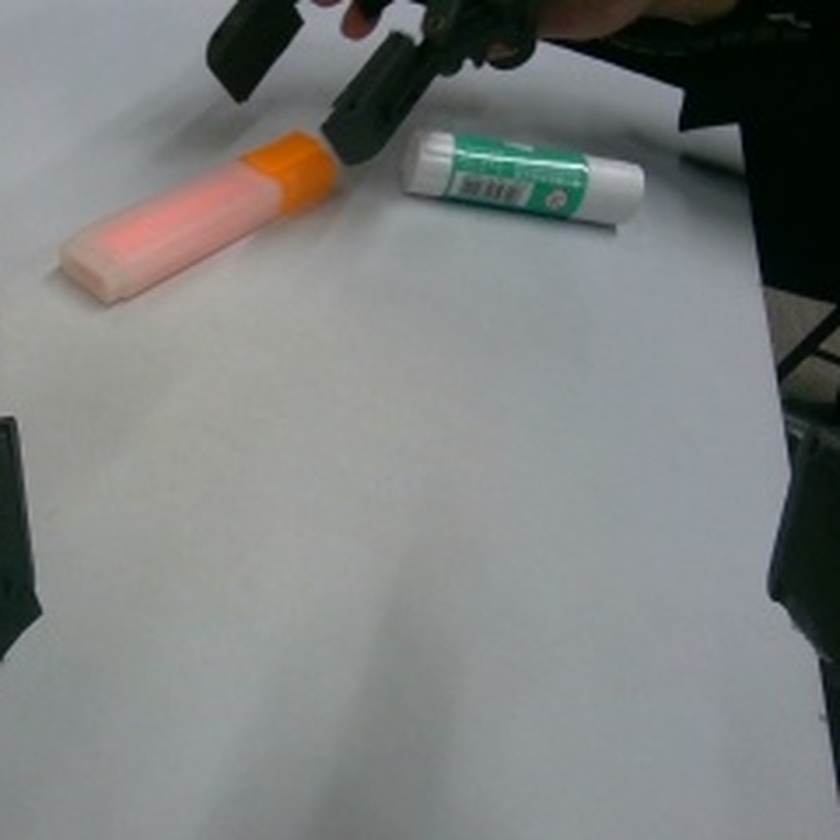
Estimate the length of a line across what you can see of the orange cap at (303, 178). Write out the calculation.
Real size ≈ 2.7 cm
Endpoints: (274, 143), (321, 199)
Size in pixels = sqrt((321 - 274)^2 + (199 - 143)^2) = 73 px
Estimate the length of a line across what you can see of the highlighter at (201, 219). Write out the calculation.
Real size ≈ 2.5 cm
Endpoints: (184, 185), (217, 251)
Size in pixels = sqrt((217 - 184)^2 + (251 - 185)^2) = 74 px
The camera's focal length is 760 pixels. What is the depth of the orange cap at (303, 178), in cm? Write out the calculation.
Depth = focal length * real size / size in pixels = 760 * 2.7 / 73 = 28.1 cm
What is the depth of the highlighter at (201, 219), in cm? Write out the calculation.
Depth = focal length * real size / size in pixels = 760 * 2.5 / 74 = 25.7 cm
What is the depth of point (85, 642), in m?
0.160
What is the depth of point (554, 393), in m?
0.245
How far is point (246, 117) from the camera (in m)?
0.335
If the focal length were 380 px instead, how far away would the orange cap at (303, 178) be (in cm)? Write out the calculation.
Depth = focal length * real size / size in pixels = 380 * 2.7 / 73 = 14.1 cm
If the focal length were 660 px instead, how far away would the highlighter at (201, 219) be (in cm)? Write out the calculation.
Depth = focal length * real size / size in pixels = 660 * 2.5 / 74 = 22.3 cm
